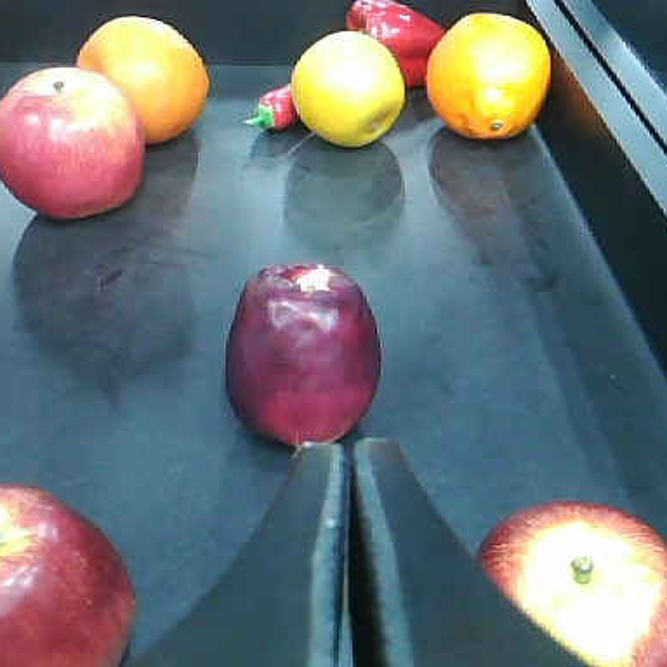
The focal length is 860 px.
Tell me how wide the lemon near column 350, row 85 is. Use inches. Digits only.
3
Where along the depth axis is the red pepper near column 407, row 32, counting from the camera? Use inches. Digits only.
29
what is distance of the red apple near column 14, row 587 to the camera
Use inches. Digits only.
11
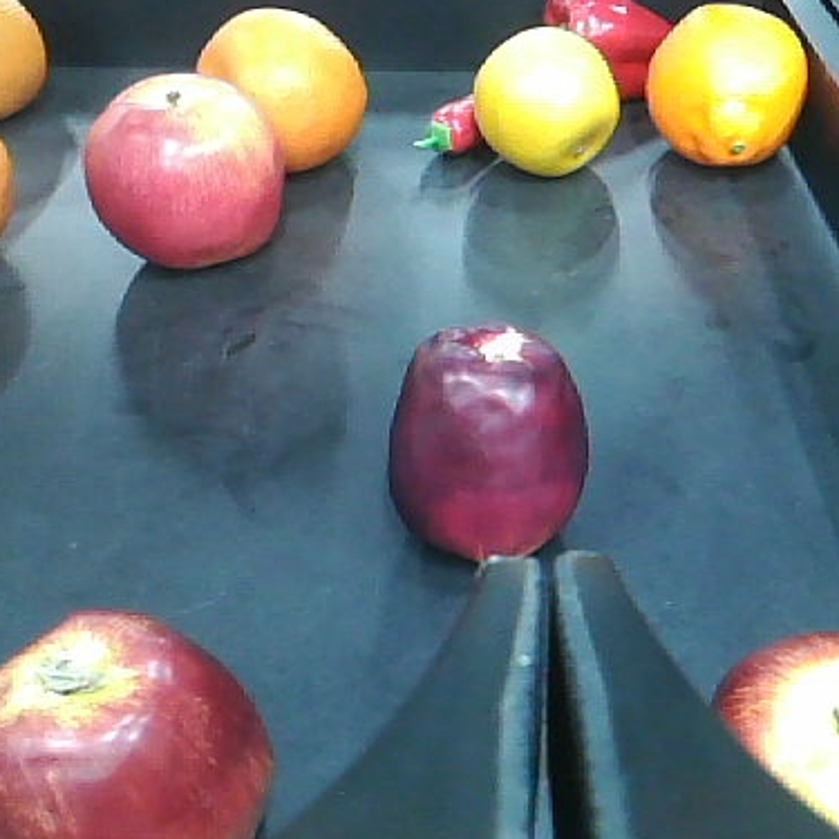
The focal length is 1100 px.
Where along the depth axis is the maroon apple near column 488, row 444, counting from the camera? Use inches. Digits only.
15
what is distance of the lemon near column 544, row 90 to the camera
Use inches. Digits only.
25
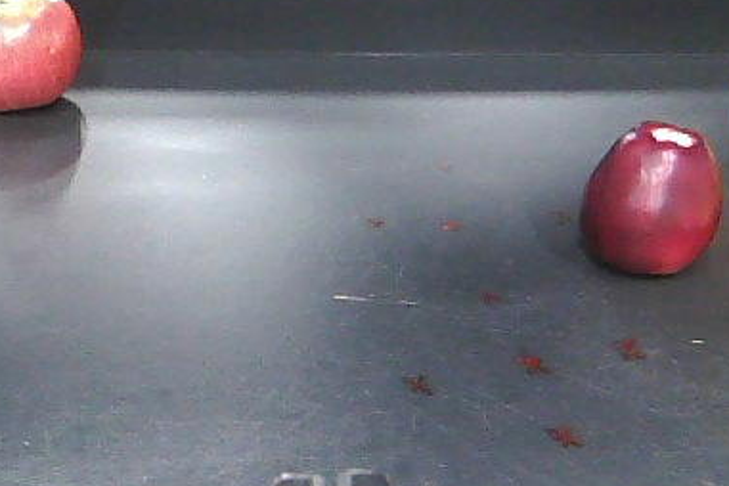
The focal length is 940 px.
Where along the depth axis is the dark red apple near column 655, row 194, counting from the camera? Use inches. Digits only.
21
